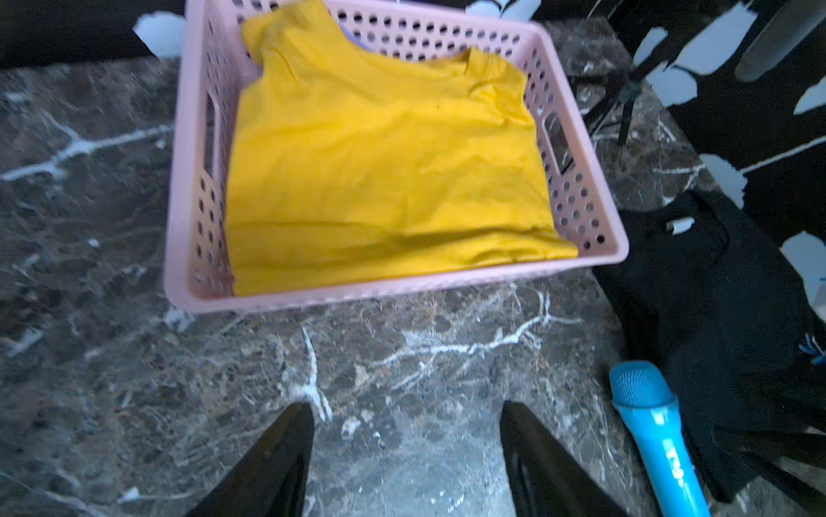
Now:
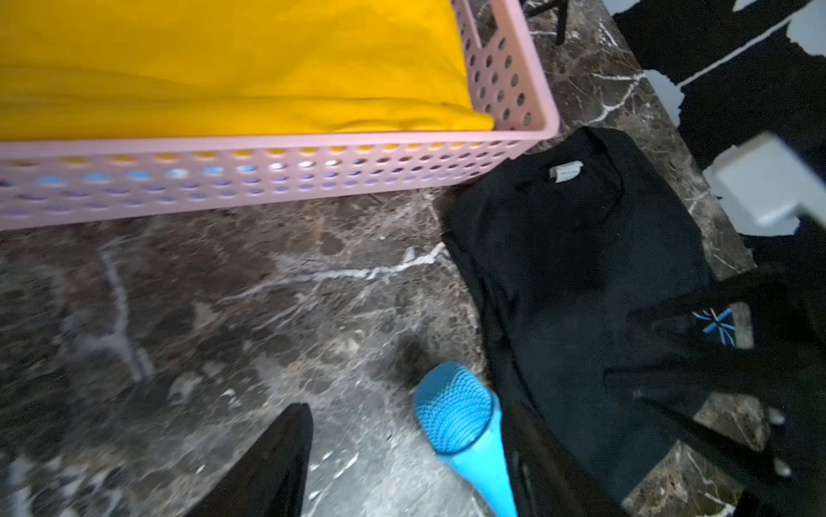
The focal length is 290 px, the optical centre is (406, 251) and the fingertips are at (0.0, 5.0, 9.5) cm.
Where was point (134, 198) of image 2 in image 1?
[334, 298]
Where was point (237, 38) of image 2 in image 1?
[397, 190]
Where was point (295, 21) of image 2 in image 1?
[432, 172]
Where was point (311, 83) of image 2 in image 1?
[446, 220]
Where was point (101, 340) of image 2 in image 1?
[303, 388]
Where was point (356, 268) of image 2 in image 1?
[460, 344]
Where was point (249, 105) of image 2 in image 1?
[422, 253]
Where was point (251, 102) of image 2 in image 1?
[423, 250]
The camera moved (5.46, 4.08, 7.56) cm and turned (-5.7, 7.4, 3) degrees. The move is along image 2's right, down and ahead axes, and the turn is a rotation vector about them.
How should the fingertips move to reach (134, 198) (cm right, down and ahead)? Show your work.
Same point in image 1: (334, 298)
Lens distortion: small
With the camera's turn undone = (334, 298) rotated by (5.7, -7.4, -3) degrees = (296, 275)
Parallax in x = 296 - 134 = 162 px
Pixels from centre = 296 - 406 = -110 px
Depth = (focal length · move right - pixels from centre · move ahead) / parallax = (290 · 5.46 - (-110) · 7.56) / 162 = (1583.4 - (-831.6)) / 162 = 2415 / 162 = 14.9 cm
Right of the camera = (x - centre x) · depth / focal length = (134 - 406) · 14.9 / 290 = -14.0 cm
Down from the camera = (y - centre y) · depth / focal length = (198 - 251) · 14.9 / 290 = -2.7 cm
Offset = (right, down, depth) - fingertips = (-14.0, -2.7, 14.9) - (0.0, 5.0, 9.5) = (-14.0, -7.7, 5.4) cm
Would closing now pinch that exact spot? no
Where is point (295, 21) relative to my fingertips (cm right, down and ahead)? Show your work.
Same point in image 1: (432, 172)
Lens distortion: small
With the camera's turn undone = (432, 172) rotated by (5.7, -7.4, -3) degrees = (390, 140)
Parallax in y = 140 - 21 = 119 px
Pixels from centre = 140 - 251 = -111 px
Depth = (focal length · move down - pixels from centre · move ahead) / parallax = (290 · 4.08 - (-111) · 7.56) / 119 = (1183.2 - (-839.16)) / 119 = 2022.36 / 119 = 17.0 cm
Right of the camera ≈ -6.5 cm
Down from the camera ≈ -12.7 cm
Offset = (right, down, depth) - fingertips = (-6.5, -12.7, 17.0) - (0.0, 5.0, 9.5) = (-6.5, -17.7, 7.5) cm
Would closing now pinch that exact spot? no
